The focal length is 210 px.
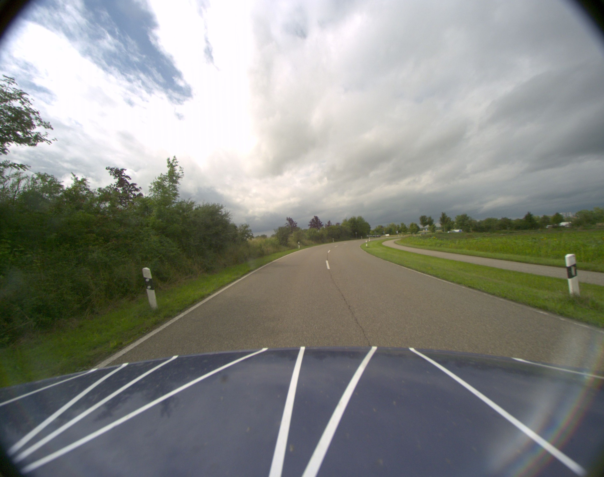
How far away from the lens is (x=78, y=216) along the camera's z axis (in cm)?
578

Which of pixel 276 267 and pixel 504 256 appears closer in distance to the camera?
pixel 276 267

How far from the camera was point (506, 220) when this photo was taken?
7008cm

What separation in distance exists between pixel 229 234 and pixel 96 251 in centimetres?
650

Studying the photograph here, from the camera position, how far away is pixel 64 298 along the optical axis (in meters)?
4.42

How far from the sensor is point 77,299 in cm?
473

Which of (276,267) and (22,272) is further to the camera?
(276,267)

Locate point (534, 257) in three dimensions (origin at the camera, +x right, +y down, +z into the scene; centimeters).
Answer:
(1277, 95, 1171)

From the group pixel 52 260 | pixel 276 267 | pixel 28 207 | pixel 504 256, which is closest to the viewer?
pixel 52 260

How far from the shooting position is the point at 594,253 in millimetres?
9961

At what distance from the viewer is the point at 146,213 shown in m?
9.85

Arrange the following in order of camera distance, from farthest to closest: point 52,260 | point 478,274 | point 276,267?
1. point 276,267
2. point 478,274
3. point 52,260

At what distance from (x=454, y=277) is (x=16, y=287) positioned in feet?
41.1

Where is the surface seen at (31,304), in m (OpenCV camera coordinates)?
(-5.14, 1.21, 4.01)

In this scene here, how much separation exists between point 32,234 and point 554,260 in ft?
66.7

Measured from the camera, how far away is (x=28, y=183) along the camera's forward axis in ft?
21.3

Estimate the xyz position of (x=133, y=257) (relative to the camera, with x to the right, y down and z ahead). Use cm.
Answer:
(-606, 57, 758)

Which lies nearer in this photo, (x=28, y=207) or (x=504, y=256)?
(x=28, y=207)

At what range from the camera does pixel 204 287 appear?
781 centimetres

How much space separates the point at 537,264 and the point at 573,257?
4.64 ft

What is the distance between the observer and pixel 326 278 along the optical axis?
918 cm

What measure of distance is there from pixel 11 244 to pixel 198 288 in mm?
4491

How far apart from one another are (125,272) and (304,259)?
12767 mm
